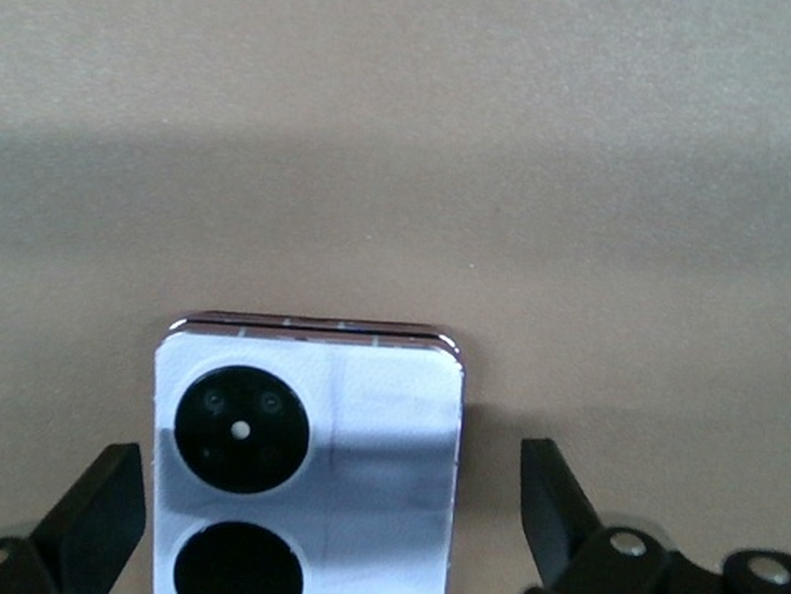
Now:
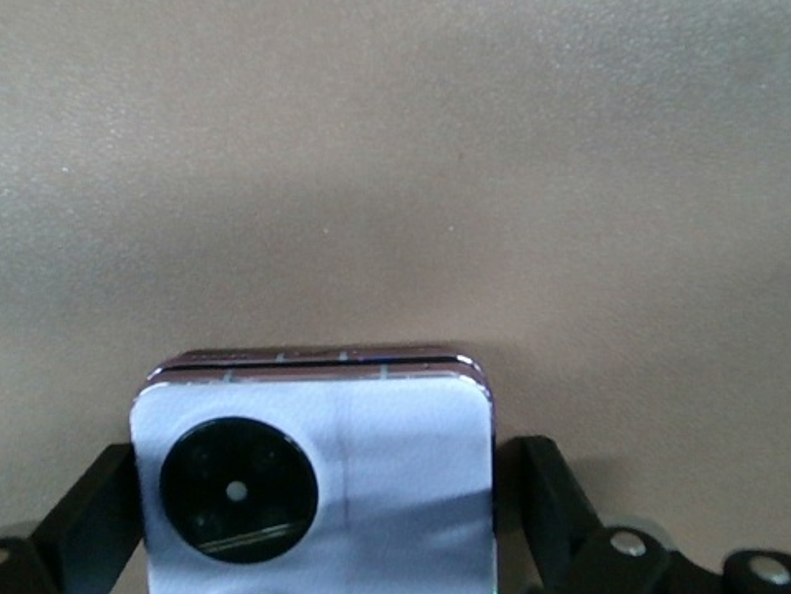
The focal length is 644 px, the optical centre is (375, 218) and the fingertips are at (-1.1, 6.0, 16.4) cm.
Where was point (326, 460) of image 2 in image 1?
[319, 410]
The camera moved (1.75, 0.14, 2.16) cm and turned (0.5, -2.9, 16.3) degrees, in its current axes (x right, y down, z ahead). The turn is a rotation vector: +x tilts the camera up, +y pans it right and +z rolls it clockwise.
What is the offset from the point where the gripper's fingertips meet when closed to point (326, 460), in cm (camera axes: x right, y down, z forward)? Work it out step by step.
Match in image 1: (319, 410)
Lens distortion: small
Corrected for the turn = (319, 410) rotated by (-0.5, 2.9, -16.3) degrees = (408, 419)
Disparity in x = 408 − 326 = 82 px
Pixels from centre = 408 − 375 = 33 px
Depth = (focal length × move right − pixels from centre × move ahead) / disparity = (644 × 1.75 − 33 × 2.16) / 82 = (1127 − 71.28) / 82 = 1055.72 / 82 = 12.9 cm
Right of the camera = (x − centre x) × depth / focal length = (326 − 375) × 12.9 / 644 = -1.0 cm
Down from the camera = (y − centre y) × depth / focal length = (460 − 218) × 12.9 / 644 = 4.8 cm
From the fingertips = (right, down, depth) − fingertips = (-1.0, 4.8, 12.9) − (-1.1, 6.0, 16.4) = (0.1, -1.2, -3.5) cm
Between the fingers? maybe
